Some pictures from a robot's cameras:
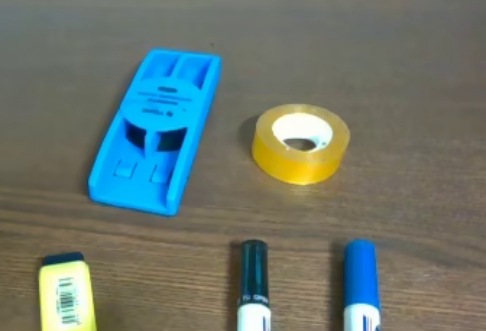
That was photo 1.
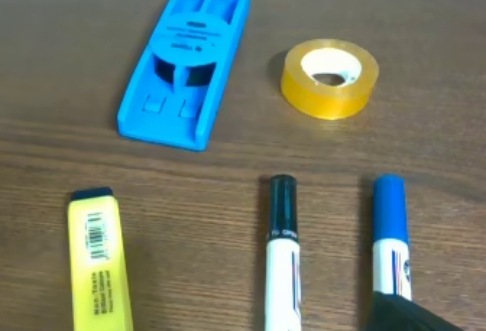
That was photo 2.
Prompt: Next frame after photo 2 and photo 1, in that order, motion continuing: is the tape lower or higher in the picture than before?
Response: Lower

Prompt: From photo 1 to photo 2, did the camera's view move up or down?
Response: Down

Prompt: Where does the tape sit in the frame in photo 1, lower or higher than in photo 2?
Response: Lower

